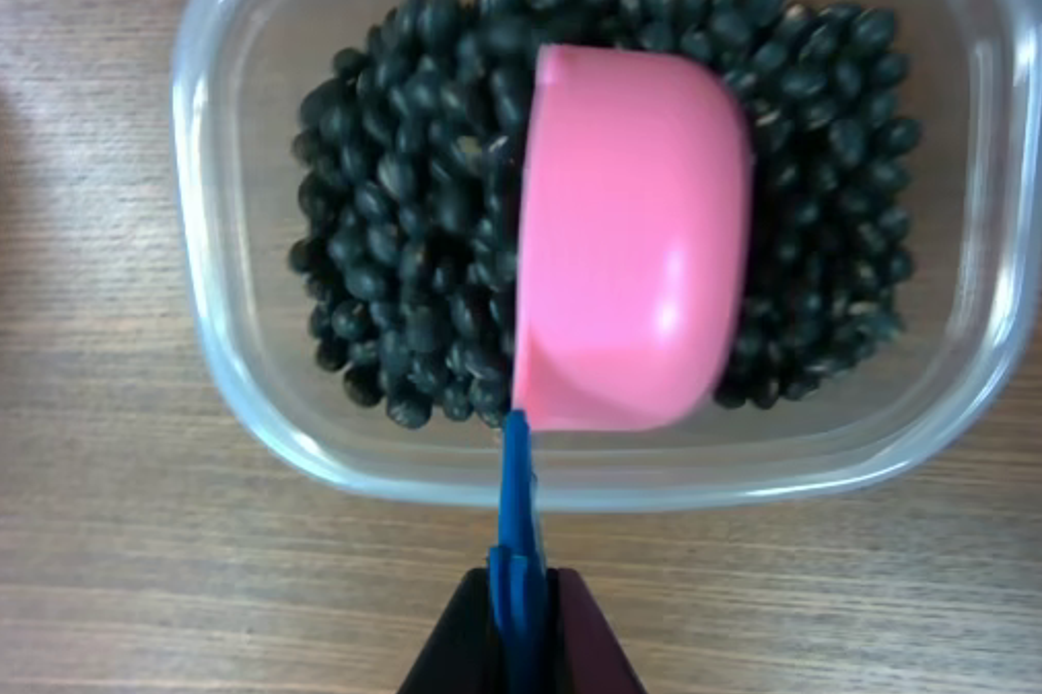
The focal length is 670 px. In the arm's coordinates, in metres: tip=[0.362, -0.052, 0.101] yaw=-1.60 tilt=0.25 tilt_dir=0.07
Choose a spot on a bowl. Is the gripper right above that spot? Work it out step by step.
Bowl: at (841, 441)
Where the gripper would land: (535, 407)
Error right in the image ~ 0.062 m
Error up in the image ~ 0.013 m (as if seen from straight overhead; perspective puts the point's pixel below the landing spot)
Image right, in the arm's axes = (cos(yaw), sin(yaw)) = (cos(-1.60), sin(-1.60)) = (-0.029, -1.000)
Image up, in the arm's axes = (-sin(yaw), cos(yaw)) = (1.000, -0.029)
Move = error right * image right + error up * image up = 0.062 * (-0.029, -1.000) + 0.013 * (1.000, -0.029) = (0.011, -0.062) m
Goal = tip + move = (0.362, -0.052) + (0.011, -0.062) = (0.373, -0.114) m
Length of the move = sqrt(0.011**2 + (-0.062)**2) = 0.063 m
Lined up (within 0.02 m)? 0.063 >= 0.02, so no
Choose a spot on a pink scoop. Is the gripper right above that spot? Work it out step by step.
Pink scoop: at (662, 155)
Where the gripper would land: (535, 407)
Error right in the image ~ 0.021 m
Error up in the image ~ 0.065 m
Image right, in the arm's axes = (cos(yaw), sin(yaw)) = (cos(-1.60), sin(-1.60)) = (-0.029, -1.000)
Image up, in the arm's axes = (-sin(yaw), cos(yaw)) = (1.000, -0.029)
Move = error right * image right + error up * image up = 0.021 * (-0.029, -1.000) + 0.065 * (1.000, -0.029) = (0.064, -0.023) m
Goal = tip + move = (0.362, -0.052) + (0.064, -0.023) = (0.426, -0.075) m
Length of the move = sqrt(0.064**2 + (-0.023)**2) = 0.068 m
Lined up (within 0.02 m)? 0.068 >= 0.02, so no
